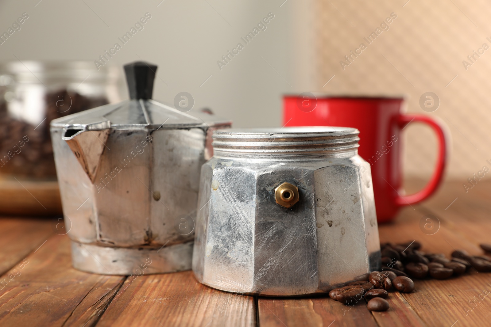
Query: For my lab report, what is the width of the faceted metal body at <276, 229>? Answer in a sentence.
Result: To grasp the faceted metal body at <276, 229>, the gripper must open about 3.5in.
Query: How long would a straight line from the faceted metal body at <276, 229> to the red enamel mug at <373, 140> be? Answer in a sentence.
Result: The Euclidean distance from the faceted metal body at <276, 229> to the red enamel mug at <373, 140> measures 6.3in.
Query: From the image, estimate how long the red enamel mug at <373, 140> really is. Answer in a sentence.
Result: In real life, the red enamel mug at <373, 140> is about 4.7in long.
